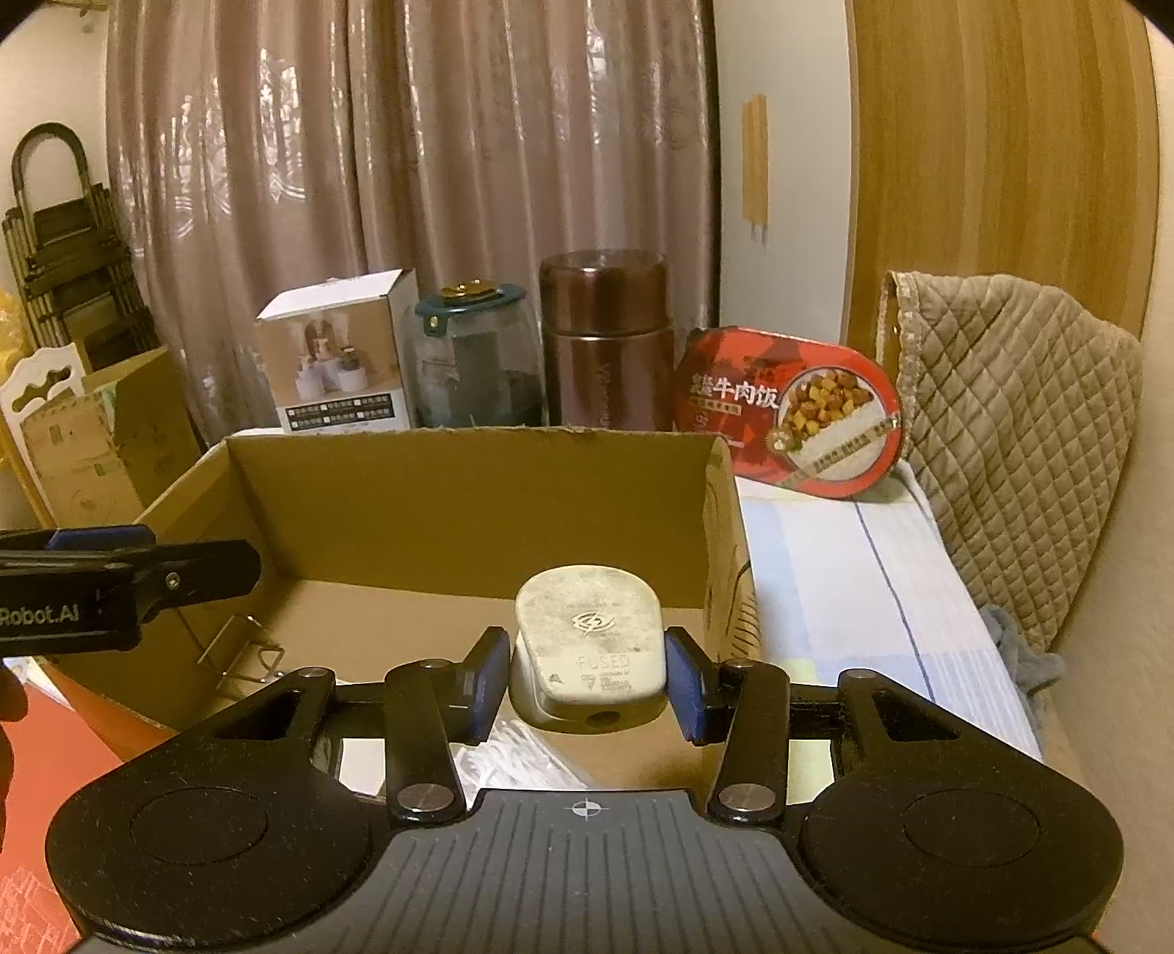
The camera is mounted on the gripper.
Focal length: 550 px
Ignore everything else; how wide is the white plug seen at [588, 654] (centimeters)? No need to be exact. Around 4 centimeters across.
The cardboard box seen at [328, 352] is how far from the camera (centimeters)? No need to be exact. The camera is 43 centimeters from the cardboard box seen at [328, 352].
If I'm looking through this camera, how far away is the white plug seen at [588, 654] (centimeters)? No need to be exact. Roughly 13 centimeters.
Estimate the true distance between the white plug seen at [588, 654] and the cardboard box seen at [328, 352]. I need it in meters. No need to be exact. I get 0.42 meters.
